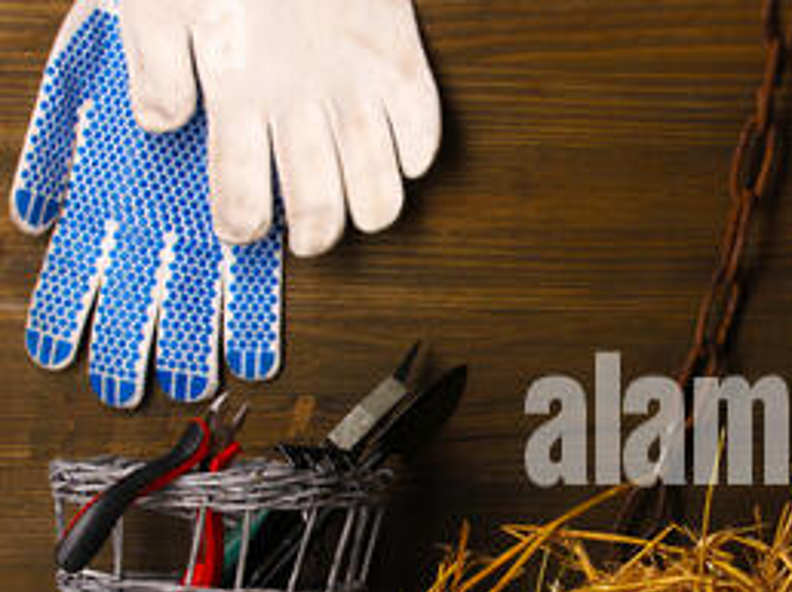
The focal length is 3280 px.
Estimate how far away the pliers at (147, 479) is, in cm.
159.7
